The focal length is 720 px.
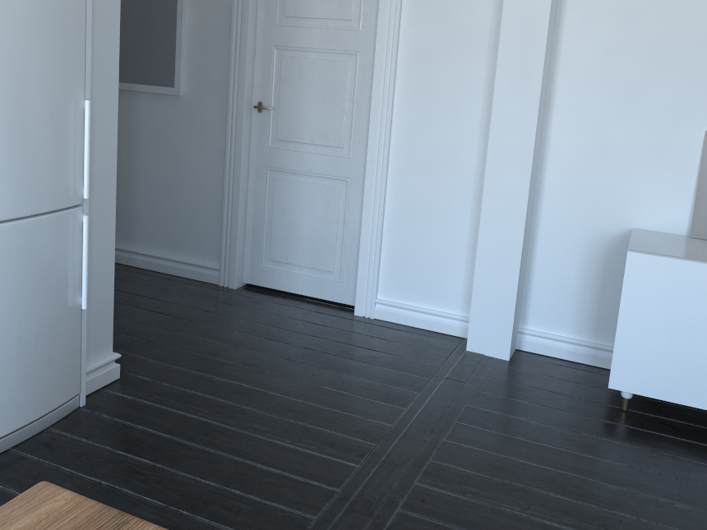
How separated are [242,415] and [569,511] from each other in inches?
50.1

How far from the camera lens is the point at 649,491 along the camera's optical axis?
8.73 feet

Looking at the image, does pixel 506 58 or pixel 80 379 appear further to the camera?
pixel 506 58

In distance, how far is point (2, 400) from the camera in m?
2.53

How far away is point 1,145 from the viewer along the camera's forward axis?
2297mm

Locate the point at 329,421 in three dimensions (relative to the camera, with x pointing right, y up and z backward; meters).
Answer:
(-0.10, -0.62, -2.98)

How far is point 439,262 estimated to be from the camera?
3.97m

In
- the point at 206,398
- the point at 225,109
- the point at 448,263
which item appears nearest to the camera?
the point at 206,398

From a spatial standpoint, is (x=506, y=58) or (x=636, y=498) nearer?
(x=636, y=498)

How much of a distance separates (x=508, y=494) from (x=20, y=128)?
2048mm

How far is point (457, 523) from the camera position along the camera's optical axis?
2.40 meters

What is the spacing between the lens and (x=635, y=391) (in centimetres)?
315

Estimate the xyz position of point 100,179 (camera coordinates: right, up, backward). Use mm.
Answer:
(-1007, 341, -2874)

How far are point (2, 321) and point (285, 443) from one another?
3.56ft

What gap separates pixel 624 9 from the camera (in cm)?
332

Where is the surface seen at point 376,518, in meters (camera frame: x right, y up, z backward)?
(0.07, -0.80, -2.39)

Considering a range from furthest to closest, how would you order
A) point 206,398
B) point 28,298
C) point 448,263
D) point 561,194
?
point 448,263 → point 561,194 → point 206,398 → point 28,298

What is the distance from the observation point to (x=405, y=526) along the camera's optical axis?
2.36m

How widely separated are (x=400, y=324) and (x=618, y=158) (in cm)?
148

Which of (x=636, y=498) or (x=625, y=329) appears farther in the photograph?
(x=625, y=329)

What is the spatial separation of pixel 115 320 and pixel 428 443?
1.86 meters

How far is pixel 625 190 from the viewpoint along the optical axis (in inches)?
138

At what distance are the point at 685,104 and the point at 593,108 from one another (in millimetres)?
408
